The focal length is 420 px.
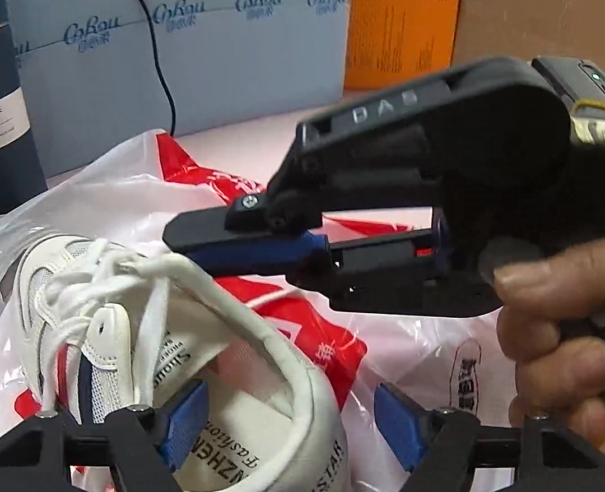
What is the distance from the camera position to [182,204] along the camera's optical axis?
0.317 m

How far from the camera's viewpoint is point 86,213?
0.961 feet

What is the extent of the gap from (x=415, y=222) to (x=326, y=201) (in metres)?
0.211

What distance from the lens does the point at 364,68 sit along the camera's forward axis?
0.585m

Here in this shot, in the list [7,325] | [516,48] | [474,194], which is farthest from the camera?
[516,48]

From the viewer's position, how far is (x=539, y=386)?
113 millimetres

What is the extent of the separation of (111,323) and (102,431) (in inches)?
2.15

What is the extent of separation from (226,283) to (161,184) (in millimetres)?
106

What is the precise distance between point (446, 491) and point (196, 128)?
459 mm

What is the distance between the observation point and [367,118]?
4.81 inches

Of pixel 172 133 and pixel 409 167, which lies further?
pixel 172 133

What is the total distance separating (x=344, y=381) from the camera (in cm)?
20.6

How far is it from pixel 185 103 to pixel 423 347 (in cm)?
35.4

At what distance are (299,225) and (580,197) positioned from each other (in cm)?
10.3

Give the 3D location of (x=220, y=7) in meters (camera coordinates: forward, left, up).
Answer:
(0.385, 0.082, 0.253)

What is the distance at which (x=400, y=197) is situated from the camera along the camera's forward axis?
5.60 inches

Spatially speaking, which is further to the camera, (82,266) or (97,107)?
(97,107)

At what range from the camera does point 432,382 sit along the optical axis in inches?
8.19

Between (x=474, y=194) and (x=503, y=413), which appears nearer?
(x=474, y=194)

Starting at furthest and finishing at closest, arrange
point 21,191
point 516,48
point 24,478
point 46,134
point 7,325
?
point 516,48, point 46,134, point 21,191, point 7,325, point 24,478

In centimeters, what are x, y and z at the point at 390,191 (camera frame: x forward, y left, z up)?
(14.1, -3.0, 1.9)

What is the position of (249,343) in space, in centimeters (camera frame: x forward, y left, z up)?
(14.1, 1.8, -3.4)

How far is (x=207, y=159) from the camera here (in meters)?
0.411
